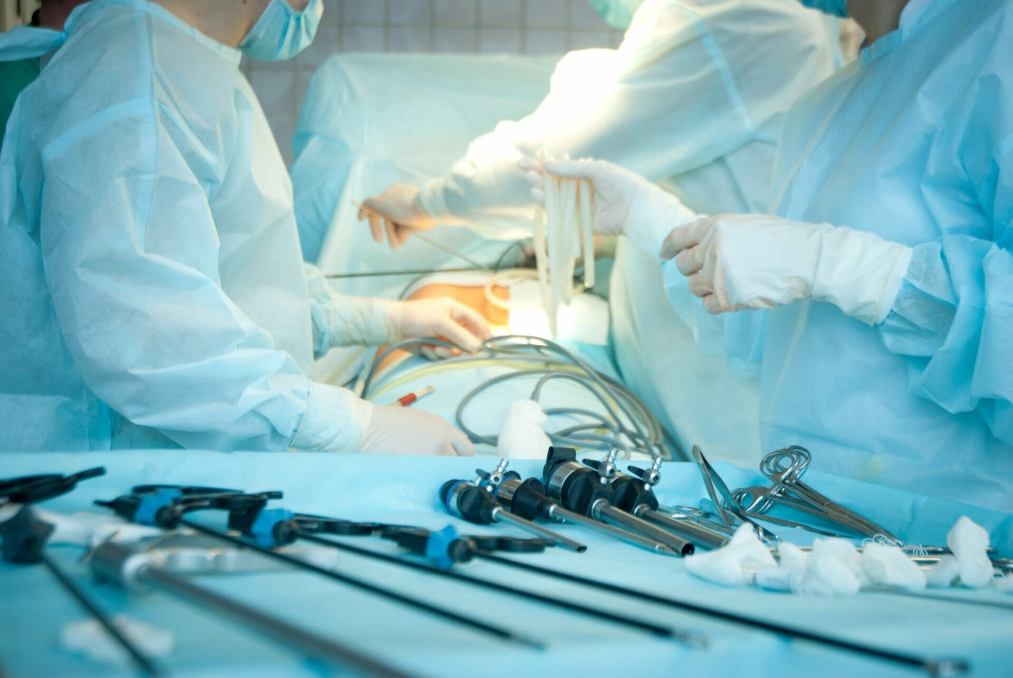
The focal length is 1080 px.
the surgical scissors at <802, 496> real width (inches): 2.3
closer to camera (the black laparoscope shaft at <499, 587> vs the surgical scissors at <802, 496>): black laparoscope shaft
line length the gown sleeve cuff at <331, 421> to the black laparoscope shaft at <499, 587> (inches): 18.2
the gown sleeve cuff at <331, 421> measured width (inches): 3.2
